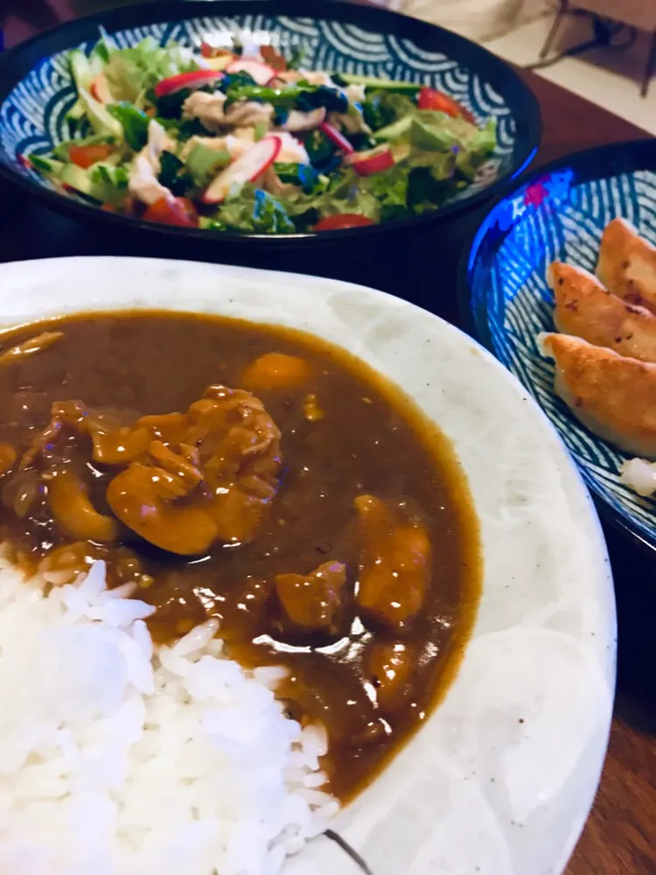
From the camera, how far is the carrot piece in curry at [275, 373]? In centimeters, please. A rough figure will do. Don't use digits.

forty centimetres

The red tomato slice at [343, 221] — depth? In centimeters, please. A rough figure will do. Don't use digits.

forty-nine centimetres

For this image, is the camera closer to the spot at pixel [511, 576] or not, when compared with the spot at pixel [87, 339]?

yep

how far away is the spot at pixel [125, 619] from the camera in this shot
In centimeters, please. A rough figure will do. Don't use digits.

thirty-five centimetres

